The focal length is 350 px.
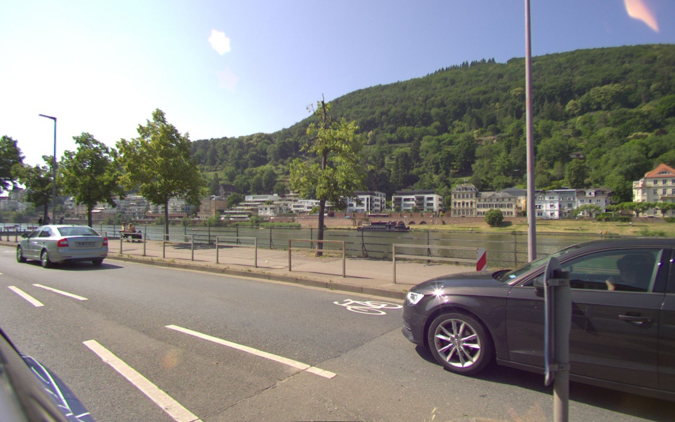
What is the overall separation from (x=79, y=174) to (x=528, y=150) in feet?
109

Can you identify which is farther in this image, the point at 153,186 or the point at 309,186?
the point at 153,186

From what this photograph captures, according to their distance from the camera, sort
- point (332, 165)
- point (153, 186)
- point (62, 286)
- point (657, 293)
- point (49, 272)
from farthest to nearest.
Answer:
point (153, 186) → point (332, 165) → point (49, 272) → point (62, 286) → point (657, 293)

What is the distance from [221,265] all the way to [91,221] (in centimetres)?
2247

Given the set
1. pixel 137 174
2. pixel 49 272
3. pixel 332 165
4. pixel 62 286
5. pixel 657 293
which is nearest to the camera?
pixel 657 293

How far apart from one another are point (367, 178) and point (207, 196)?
13.4 metres

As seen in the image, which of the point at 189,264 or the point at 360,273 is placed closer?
the point at 360,273

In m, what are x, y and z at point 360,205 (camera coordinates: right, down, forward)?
(1.15, -0.19, 14.20)

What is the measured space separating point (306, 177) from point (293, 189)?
0.70 m

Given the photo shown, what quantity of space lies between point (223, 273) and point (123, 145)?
12.6m

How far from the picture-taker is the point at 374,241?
42.8 ft

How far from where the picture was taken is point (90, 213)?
2771cm

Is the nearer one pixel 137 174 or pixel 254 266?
pixel 254 266

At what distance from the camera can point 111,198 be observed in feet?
97.5

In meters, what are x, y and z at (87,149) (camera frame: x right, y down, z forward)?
(-20.27, -4.84, 29.00)

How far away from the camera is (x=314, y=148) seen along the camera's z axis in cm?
1285

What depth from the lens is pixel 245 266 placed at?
12710mm

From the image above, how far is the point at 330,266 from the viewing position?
39.9ft

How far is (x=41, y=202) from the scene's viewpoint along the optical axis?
36.0m

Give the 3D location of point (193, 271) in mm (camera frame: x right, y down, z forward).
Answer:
(-4591, 1981, 11646)

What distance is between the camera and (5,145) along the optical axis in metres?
40.3

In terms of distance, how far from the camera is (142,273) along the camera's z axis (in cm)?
1229

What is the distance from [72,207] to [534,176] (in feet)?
108
